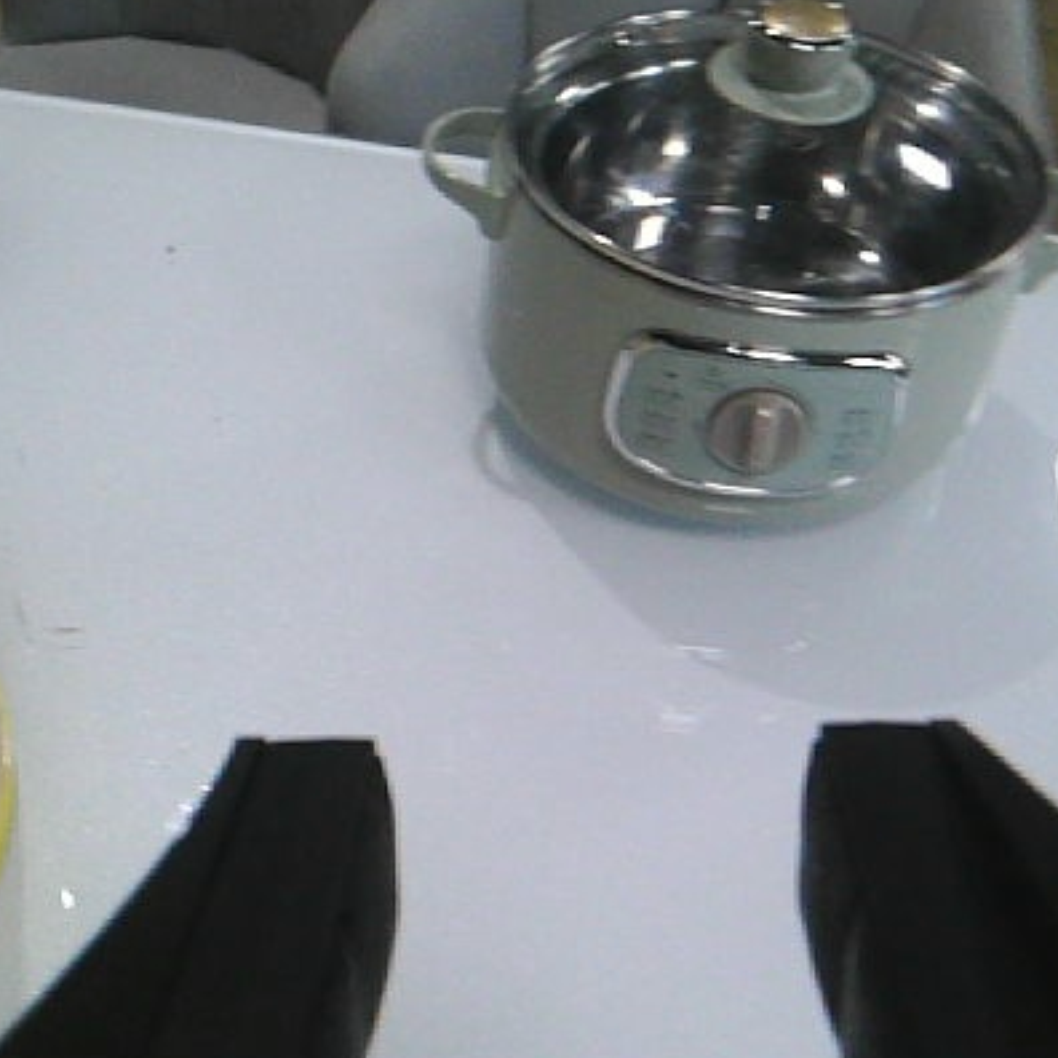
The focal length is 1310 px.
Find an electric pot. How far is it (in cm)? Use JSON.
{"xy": [810, 372], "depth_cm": 51.4}
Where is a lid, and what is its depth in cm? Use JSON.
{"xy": [888, 153], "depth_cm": 55.6}
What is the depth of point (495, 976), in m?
0.449
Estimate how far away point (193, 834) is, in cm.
9.6
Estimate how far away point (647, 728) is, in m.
0.527
